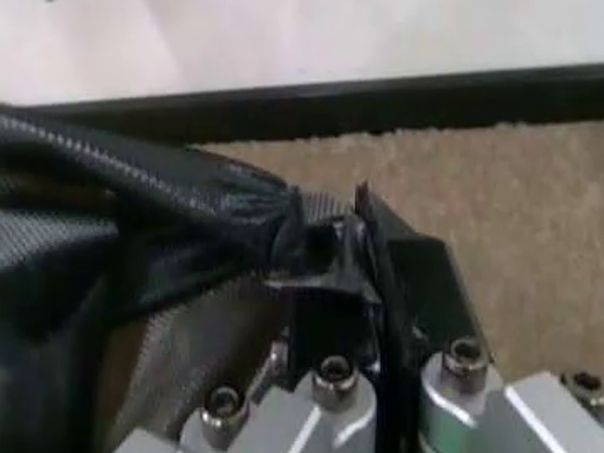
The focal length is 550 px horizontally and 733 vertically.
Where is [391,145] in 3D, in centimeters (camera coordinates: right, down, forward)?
(8.7, -6.0, 53.9)

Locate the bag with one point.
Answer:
(275, 229)

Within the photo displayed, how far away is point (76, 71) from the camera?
1.752 feet

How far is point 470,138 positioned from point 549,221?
0.09 metres

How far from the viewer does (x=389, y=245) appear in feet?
0.39

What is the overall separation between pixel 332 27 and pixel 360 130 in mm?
97

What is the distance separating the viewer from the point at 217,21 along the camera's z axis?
0.48 meters

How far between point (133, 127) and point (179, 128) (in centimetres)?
4.8

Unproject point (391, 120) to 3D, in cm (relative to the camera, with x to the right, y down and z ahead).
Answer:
(8.6, -7.7, 53.2)

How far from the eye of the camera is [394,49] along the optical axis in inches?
19.02

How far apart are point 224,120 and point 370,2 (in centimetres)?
17.9

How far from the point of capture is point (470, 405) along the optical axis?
0.09 meters

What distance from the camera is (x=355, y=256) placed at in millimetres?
121

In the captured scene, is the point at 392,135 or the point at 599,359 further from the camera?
the point at 392,135

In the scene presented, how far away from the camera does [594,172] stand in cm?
49.3

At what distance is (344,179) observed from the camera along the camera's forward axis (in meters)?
0.54

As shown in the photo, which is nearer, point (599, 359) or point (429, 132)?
point (599, 359)
